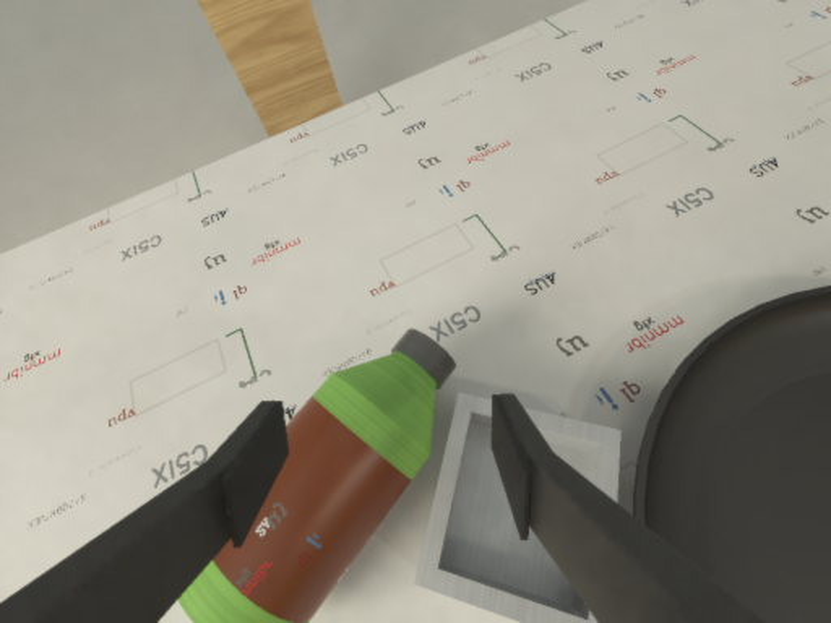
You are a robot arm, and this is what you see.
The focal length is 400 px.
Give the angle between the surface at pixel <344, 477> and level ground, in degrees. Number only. 27
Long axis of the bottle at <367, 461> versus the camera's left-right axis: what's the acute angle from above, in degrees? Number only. 52
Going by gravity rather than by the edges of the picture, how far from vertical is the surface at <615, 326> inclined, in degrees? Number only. 90
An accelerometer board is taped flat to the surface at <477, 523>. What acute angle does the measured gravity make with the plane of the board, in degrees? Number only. 90
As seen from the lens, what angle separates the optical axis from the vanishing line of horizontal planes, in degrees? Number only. 61
